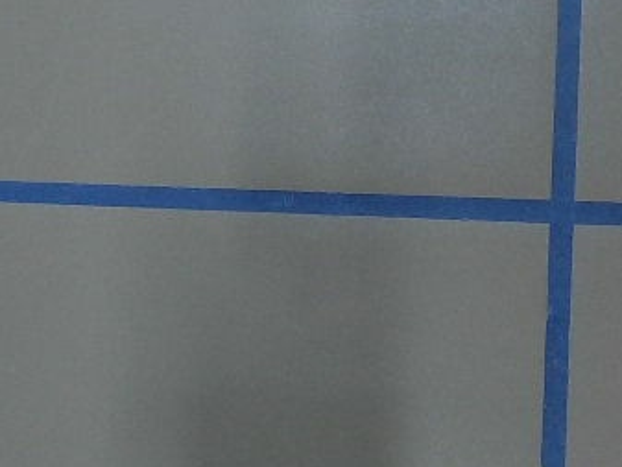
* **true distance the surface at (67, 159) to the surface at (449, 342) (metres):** 0.190
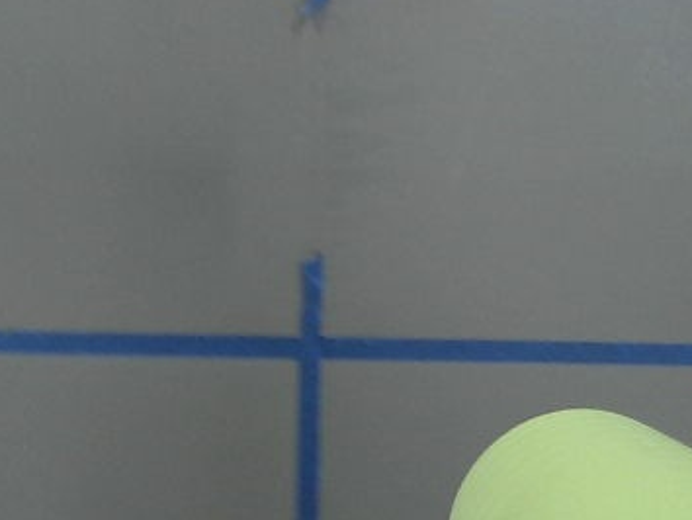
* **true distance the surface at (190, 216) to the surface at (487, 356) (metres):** 0.150
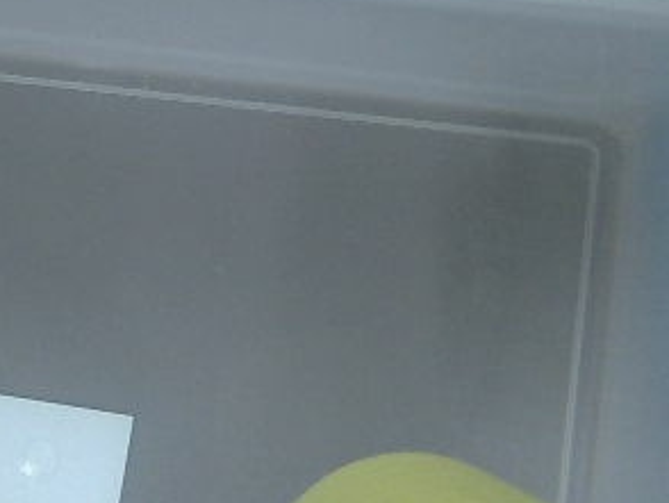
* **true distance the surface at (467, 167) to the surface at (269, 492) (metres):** 0.105
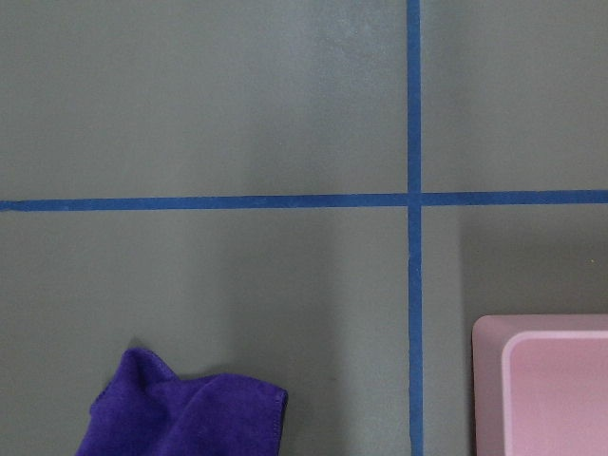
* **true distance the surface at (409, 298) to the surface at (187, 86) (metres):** 0.246
